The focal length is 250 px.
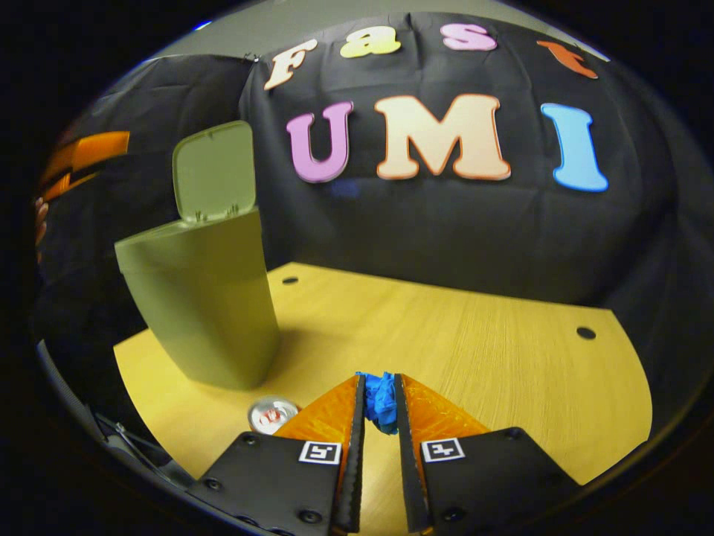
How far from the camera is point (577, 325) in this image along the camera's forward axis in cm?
38.9

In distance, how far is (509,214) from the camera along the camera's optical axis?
0.505m

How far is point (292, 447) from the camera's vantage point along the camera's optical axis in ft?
0.197

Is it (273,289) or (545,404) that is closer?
(545,404)

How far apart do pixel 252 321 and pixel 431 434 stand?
309mm

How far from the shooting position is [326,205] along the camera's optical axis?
776 mm

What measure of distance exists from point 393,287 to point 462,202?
0.323m

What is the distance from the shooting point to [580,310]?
1.476 feet

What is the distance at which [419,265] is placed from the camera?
689mm

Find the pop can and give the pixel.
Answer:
(271, 415)

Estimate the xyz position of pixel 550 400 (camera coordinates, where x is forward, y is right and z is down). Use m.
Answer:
(0.224, 0.287, 0.215)

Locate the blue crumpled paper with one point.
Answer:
[380,402]

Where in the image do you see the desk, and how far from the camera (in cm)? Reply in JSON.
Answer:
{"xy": [497, 349], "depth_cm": 37.2}

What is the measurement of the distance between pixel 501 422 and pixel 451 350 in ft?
0.610

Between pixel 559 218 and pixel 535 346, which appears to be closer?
pixel 535 346

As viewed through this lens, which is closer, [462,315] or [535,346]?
[535,346]

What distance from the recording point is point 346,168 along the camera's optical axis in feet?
2.270

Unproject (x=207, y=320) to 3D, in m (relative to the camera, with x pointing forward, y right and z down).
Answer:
(0.243, -0.177, 0.064)

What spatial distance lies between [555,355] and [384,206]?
1.969ft

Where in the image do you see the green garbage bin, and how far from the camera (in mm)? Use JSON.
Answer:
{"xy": [207, 306], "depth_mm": 239}

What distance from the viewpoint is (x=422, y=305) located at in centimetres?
56.4
